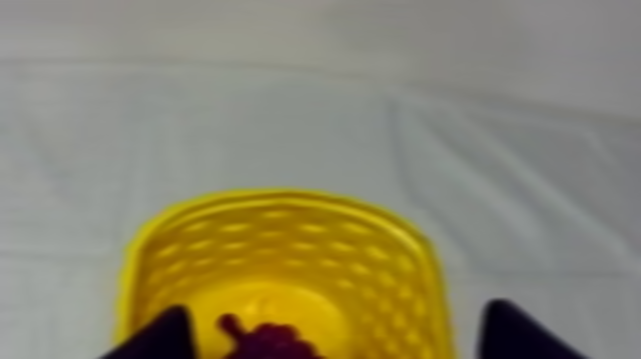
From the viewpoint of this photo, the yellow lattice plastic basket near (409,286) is 299 millimeters away.
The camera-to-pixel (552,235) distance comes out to 437 millimeters.
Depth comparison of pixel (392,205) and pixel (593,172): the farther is pixel (593,172).
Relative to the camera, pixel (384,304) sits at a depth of 320 millimeters.
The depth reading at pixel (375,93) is 485 millimeters.
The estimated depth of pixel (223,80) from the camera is 457 millimeters.
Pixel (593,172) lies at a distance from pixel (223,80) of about 391 millimeters.
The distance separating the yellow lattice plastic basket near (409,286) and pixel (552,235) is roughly 213 millimeters.
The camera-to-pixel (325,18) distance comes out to 437 millimeters.
